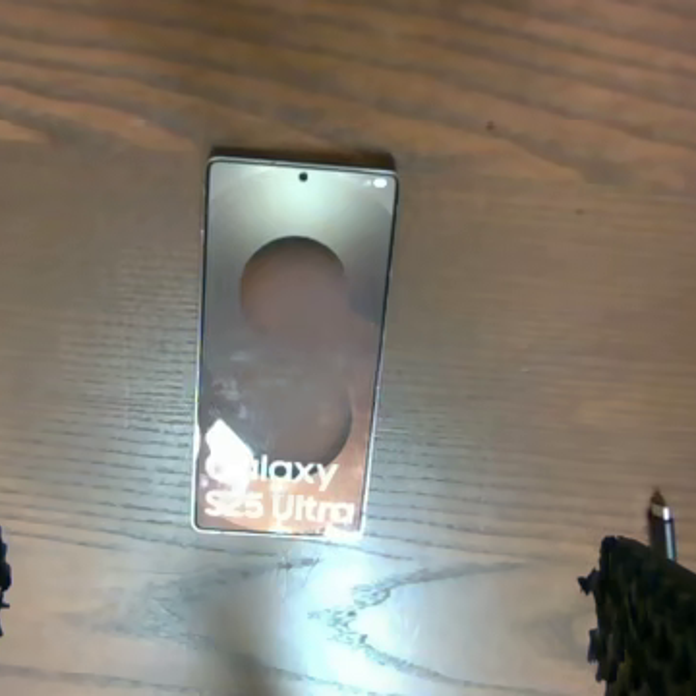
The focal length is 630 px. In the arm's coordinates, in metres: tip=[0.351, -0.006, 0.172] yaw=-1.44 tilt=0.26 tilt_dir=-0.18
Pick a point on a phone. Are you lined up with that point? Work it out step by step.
Phone: at (300, 215)
Going straight down, the gripper lands at: (276, 341)
Gap right in the image ≈ 0.009 m
Gap up in the image ≈ 0.053 m
Image right, in the arm's axes = (cos(yaw), sin(yaw)) = (cos(-1.44), sin(-1.44)) = (0.130, -0.991)
Image up, in the arm's axes = (-sin(yaw), cos(yaw)) = (0.991, 0.130)
Move = gap right × image right + gap up × image up = 0.009 × (0.130, -0.991) + 0.053 × (0.991, 0.130) = (0.054, -0.002) m
Goal = tip + move = (0.351, -0.006) + (0.054, -0.002) = (0.405, -0.008) m
Distance to move = √(0.054² + (-0.002)²) = 0.054 m
Lined up (within 0.02 m)? 0.054 ≥ 0.02, so no
